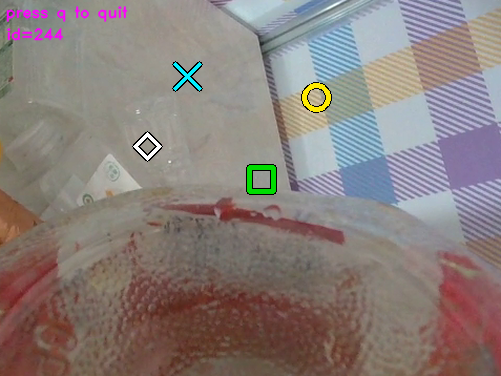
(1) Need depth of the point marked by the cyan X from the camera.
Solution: 56.9 cm
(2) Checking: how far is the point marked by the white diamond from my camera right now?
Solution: 46.0 cm
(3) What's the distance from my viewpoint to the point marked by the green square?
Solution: 68.7 cm
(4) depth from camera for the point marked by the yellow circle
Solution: 83.7 cm
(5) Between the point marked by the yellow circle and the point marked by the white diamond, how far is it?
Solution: 46.9 cm
